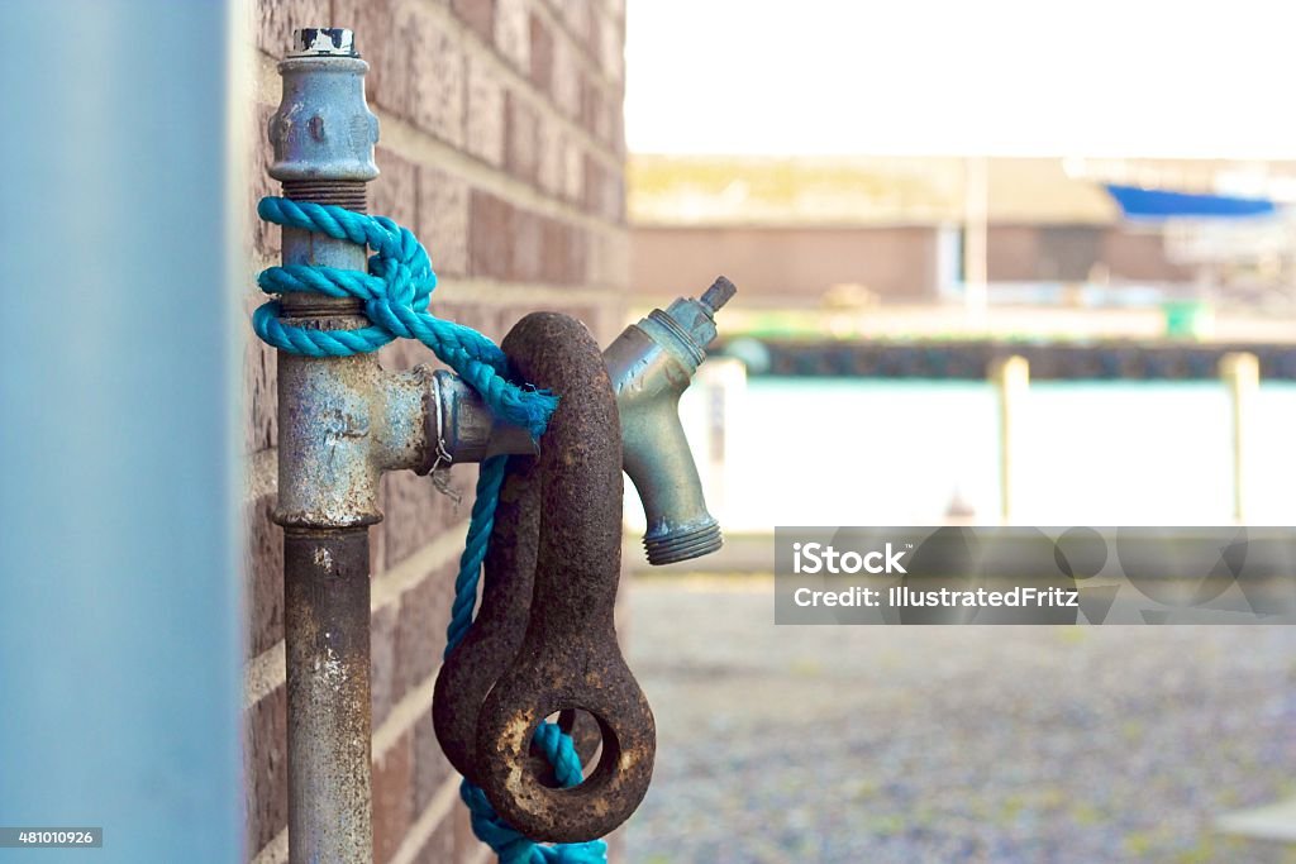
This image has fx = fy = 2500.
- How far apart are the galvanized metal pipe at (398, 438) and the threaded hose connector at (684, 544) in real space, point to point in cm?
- 10.7 cm
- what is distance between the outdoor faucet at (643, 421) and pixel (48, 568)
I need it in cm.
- Just about 23.2 cm.
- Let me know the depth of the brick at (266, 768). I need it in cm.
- It's about 86.4 cm away.
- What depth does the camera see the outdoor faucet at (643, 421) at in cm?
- Approximately 88.0 cm.
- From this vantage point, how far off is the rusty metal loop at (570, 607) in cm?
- Its depth is about 78.6 cm.
